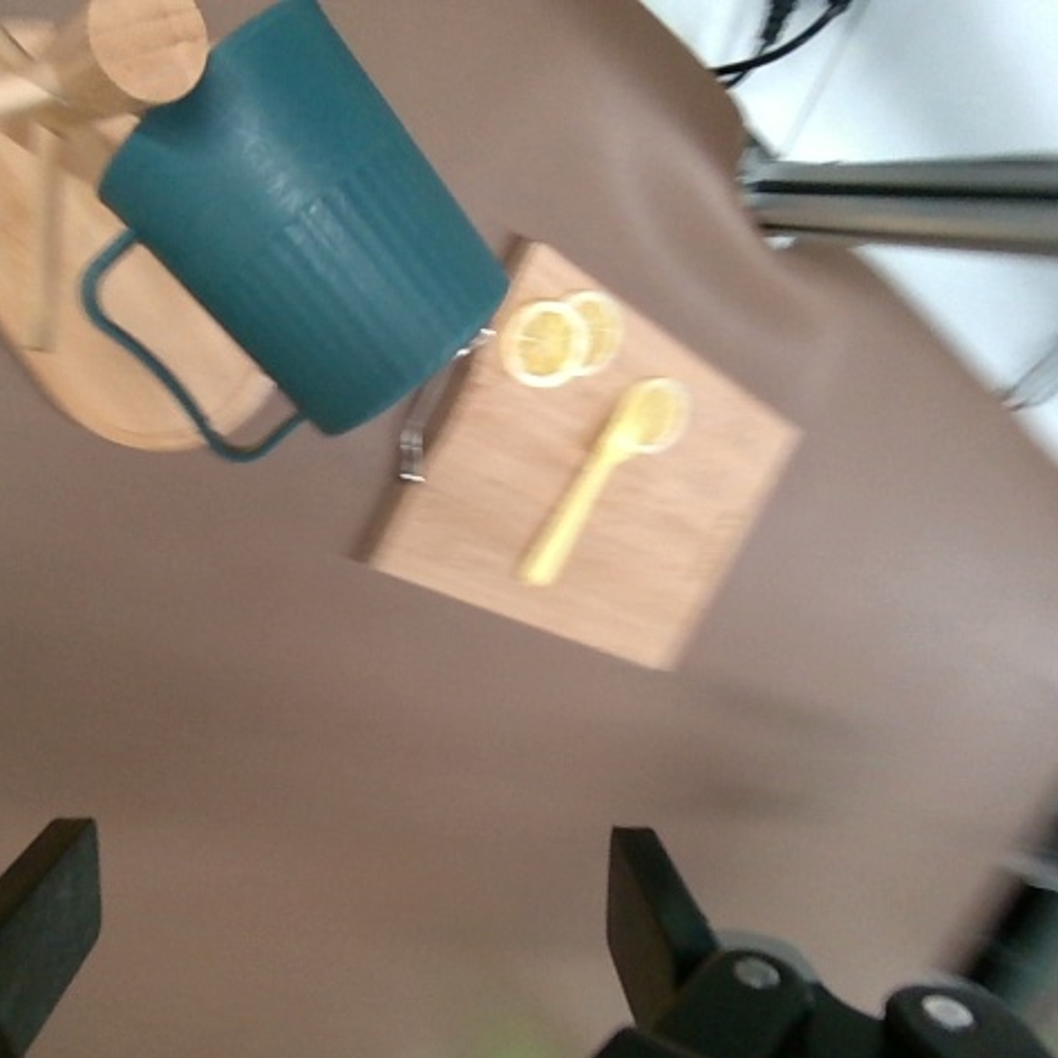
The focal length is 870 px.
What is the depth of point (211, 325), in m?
0.482
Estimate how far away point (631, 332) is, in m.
0.620
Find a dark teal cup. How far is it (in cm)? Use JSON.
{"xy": [276, 189], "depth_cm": 22.0}
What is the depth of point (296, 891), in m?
0.678
